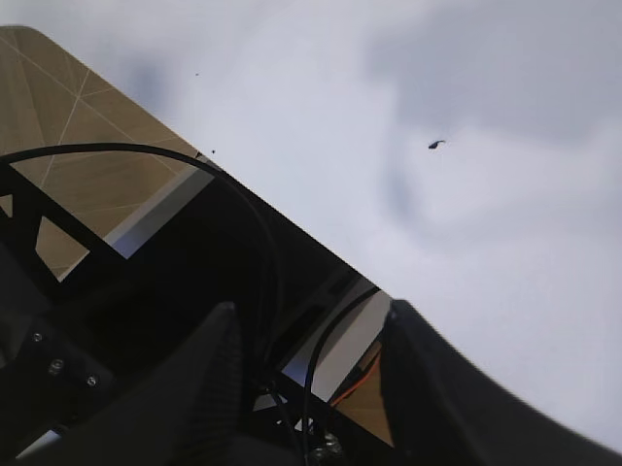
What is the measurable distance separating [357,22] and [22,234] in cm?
37.9

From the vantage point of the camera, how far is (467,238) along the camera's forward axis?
0.271 metres

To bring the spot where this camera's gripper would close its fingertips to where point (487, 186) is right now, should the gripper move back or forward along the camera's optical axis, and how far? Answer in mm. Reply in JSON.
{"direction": "forward", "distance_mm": 140}

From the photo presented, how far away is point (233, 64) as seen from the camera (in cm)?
29.2

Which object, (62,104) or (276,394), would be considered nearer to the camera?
(276,394)

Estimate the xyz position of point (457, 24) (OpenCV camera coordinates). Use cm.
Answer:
(7.4, -9.8, 24.8)

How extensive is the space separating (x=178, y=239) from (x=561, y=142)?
440mm

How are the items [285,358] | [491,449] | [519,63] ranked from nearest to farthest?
1. [491,449]
2. [519,63]
3. [285,358]

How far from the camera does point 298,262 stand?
61.0cm

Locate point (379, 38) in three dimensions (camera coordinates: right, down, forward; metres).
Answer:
(0.036, -0.096, 0.261)

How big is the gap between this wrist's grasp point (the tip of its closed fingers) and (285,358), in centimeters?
52.3

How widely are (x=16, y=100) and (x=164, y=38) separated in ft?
4.322

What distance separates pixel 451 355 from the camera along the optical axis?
3.51 inches

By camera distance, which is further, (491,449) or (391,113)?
(391,113)

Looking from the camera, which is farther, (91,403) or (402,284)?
(91,403)

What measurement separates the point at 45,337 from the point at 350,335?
0.453 metres

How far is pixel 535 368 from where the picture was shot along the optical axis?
0.907ft

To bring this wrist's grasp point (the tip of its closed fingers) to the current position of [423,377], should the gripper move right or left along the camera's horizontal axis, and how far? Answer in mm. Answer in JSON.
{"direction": "right", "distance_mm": 21}

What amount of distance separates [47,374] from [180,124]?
0.196 m

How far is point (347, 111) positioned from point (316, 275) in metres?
0.386

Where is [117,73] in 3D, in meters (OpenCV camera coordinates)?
(-0.130, -0.094, 0.320)

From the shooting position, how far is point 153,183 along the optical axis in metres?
1.278

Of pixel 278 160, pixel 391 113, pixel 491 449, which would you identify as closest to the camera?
pixel 491 449

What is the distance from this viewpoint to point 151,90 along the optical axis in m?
0.314

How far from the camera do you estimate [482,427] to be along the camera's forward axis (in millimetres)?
67

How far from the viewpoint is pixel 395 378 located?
0.344ft

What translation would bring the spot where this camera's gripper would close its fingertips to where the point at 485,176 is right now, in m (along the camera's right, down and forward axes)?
(0.095, -0.046, 0.139)
